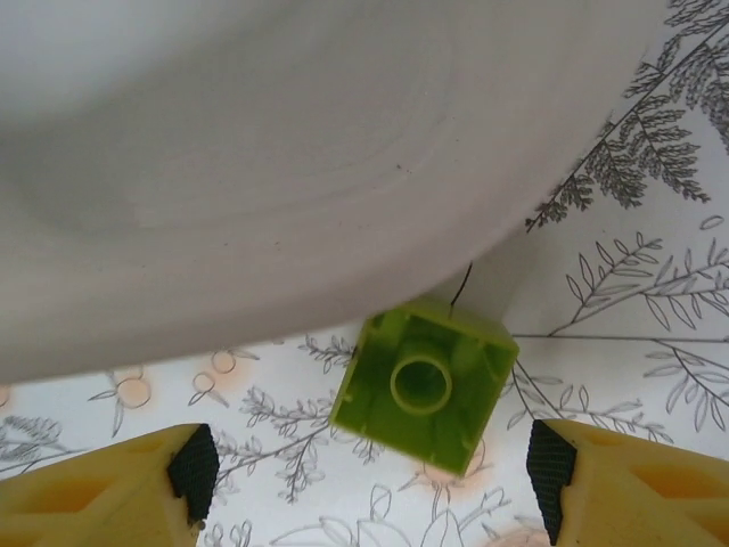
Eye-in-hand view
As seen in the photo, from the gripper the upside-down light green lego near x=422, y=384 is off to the right.
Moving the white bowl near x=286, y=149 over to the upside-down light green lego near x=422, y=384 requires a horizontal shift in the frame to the right.
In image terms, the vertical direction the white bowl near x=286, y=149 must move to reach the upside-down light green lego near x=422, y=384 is down.
